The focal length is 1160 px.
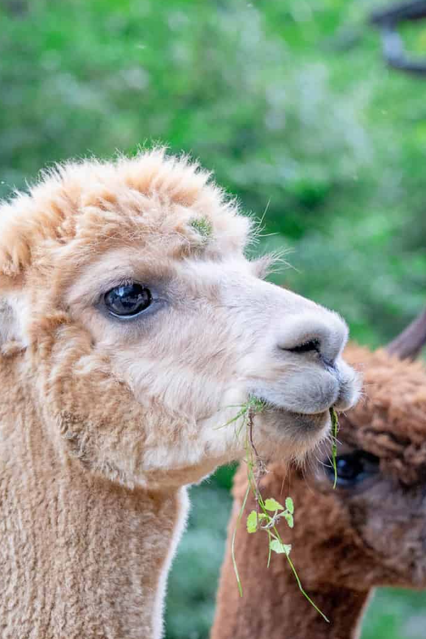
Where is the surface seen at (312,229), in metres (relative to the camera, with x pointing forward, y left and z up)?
(4.13, -0.36, 0.32)

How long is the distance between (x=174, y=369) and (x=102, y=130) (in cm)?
174

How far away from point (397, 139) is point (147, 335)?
12.9 ft

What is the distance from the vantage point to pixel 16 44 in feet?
14.6

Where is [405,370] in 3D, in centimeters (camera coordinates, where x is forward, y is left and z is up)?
(265, -44, -12)

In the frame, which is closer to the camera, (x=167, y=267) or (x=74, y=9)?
(x=167, y=267)

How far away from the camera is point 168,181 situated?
2.27 metres

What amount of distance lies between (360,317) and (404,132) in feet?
6.96

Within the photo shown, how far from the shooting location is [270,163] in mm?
3731

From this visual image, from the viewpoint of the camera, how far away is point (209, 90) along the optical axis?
416cm

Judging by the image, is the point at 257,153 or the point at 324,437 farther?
the point at 257,153

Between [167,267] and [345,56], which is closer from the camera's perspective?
[167,267]

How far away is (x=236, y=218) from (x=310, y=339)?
0.52 meters

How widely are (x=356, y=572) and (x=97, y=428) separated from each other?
0.77 meters

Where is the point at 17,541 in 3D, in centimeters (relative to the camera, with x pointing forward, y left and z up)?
(213, 35, -40)

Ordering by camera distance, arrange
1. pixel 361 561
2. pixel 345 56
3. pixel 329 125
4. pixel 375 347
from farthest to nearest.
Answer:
1. pixel 345 56
2. pixel 329 125
3. pixel 375 347
4. pixel 361 561

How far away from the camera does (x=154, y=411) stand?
6.71ft

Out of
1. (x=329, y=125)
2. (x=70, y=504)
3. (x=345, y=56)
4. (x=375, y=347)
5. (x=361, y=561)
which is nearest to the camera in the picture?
(x=70, y=504)

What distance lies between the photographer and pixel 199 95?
4.14m

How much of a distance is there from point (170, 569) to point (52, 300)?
0.76 metres

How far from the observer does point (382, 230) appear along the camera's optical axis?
4.83 metres

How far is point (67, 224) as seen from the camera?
2.17 metres

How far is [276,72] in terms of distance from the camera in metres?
4.52
